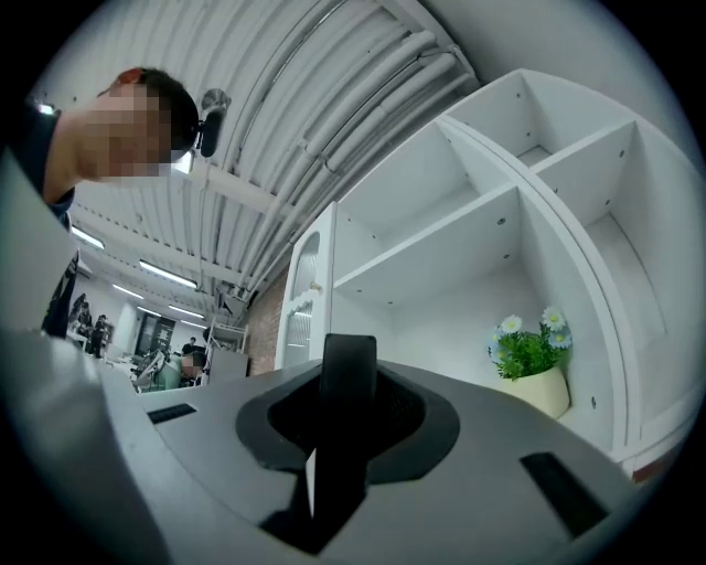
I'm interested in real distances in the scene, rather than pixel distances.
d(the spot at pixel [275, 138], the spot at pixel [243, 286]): 2.2 meters
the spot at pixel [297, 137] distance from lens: 1.1 meters
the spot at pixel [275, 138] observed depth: 1.1 meters
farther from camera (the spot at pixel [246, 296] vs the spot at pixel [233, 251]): the spot at pixel [246, 296]
